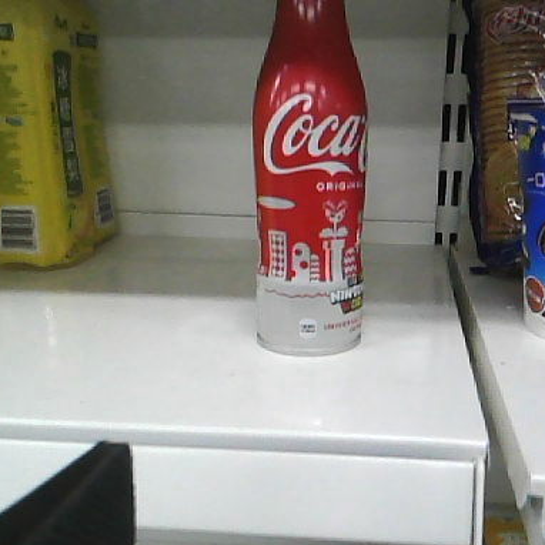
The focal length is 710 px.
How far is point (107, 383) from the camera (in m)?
0.296
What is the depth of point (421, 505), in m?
0.244
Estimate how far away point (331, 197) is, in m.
0.309
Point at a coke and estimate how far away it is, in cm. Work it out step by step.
Pixel: (311, 99)
Opposite edges: (256, 177), (364, 177)
Apparent size = 364 - 256 = 108 px
Physical size: about 4.8 cm
Distance from the camera = focal length * physical size / apparent size = 710 * 4.8 / 108 = 31.6 cm
